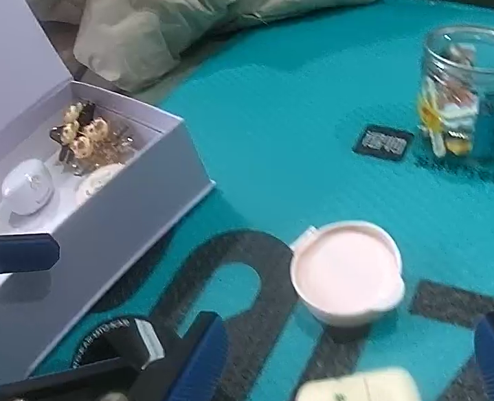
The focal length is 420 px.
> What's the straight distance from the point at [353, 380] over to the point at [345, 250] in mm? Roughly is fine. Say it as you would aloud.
Eighty-seven millimetres.
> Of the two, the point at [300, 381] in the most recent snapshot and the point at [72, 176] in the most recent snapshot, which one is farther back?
The point at [72, 176] in the most recent snapshot.
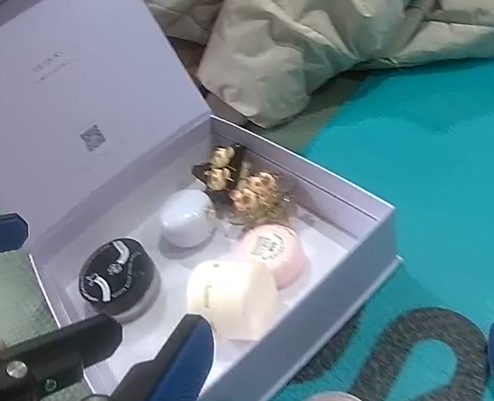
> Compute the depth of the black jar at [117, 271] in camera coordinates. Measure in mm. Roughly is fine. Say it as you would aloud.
Three hundred twenty-six millimetres.
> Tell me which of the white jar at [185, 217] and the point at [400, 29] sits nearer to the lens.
The white jar at [185, 217].
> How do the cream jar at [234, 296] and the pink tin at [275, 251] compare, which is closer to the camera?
The cream jar.
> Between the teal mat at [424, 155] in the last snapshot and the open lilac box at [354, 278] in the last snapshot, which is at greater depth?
The teal mat.
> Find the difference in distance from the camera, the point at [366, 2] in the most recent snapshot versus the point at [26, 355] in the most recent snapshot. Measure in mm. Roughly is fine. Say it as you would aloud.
Two hundred seventy-six millimetres.
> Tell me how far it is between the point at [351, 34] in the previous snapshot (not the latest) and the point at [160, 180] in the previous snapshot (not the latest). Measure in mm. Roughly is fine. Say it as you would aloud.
Two hundred ninety-two millimetres.
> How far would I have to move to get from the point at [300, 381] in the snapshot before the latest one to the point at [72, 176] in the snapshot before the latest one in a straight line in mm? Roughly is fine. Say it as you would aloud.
Two hundred eighty millimetres.
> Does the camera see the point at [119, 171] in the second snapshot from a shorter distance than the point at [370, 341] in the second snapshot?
Nope.
